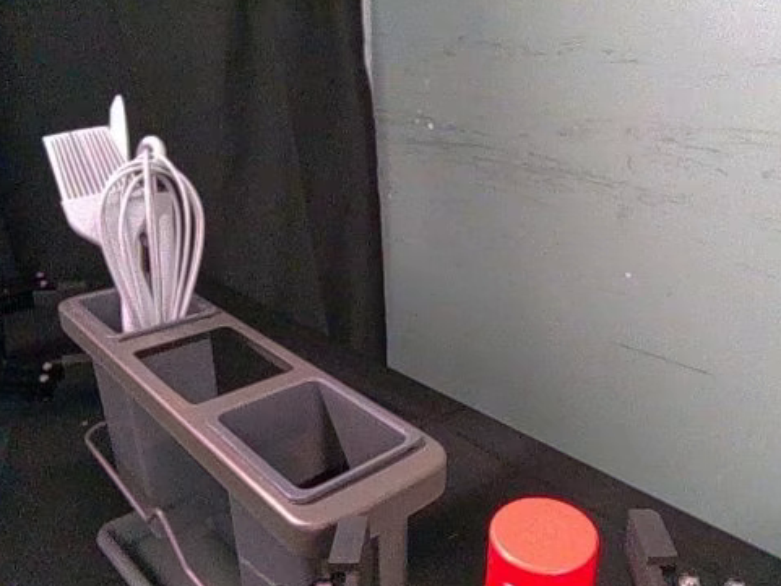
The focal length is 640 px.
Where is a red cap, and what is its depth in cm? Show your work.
Pixel: (544, 544)
Edge pixels: (488, 563), (596, 572)
Size in pixels = sqrt((596 - 488)^2 + (572 - 563)^2) = 108 px
Real size ≈ 2.8 cm
Distance = focal length * real size / size in pixels = 640 * 2.8 / 108 = 16.6 cm
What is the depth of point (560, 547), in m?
0.17
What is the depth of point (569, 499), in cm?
44.4
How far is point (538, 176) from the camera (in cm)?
79.7
